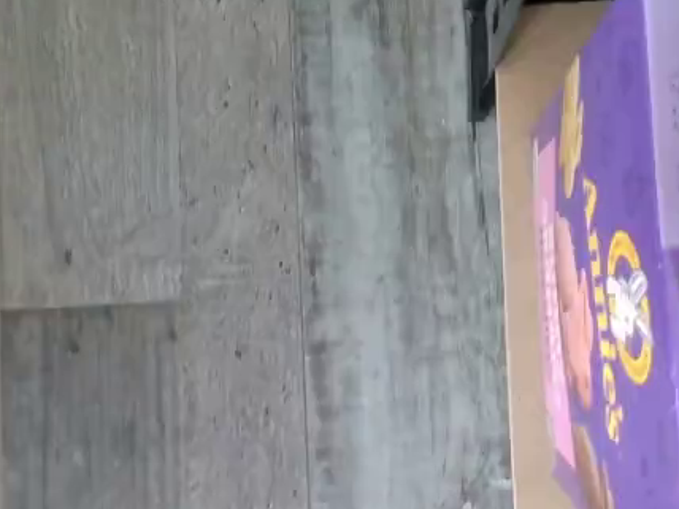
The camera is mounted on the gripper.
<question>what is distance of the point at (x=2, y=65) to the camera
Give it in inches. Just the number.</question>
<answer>18.6</answer>
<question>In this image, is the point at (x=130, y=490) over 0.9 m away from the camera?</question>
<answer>Nope</answer>
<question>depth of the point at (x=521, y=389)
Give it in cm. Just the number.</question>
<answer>38.1</answer>
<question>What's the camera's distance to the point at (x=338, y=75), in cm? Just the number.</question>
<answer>46.5</answer>
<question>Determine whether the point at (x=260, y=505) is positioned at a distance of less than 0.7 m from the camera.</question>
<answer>Yep</answer>
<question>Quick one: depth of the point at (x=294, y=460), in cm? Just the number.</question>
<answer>45.2</answer>
